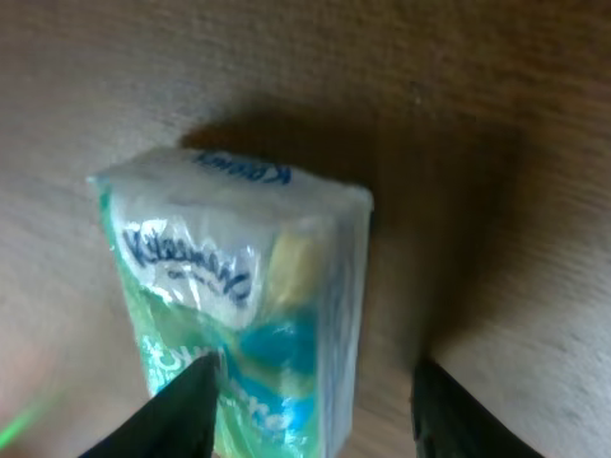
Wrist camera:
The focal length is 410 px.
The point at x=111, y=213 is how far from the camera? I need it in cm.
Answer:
8 cm.
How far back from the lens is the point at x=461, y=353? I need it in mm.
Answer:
91 mm.
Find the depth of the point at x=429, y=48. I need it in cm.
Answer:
7 cm.
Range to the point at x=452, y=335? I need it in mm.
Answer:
90 mm.
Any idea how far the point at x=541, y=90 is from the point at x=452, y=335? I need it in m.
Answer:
0.05 m.
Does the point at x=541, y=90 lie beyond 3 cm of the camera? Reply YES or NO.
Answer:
YES.
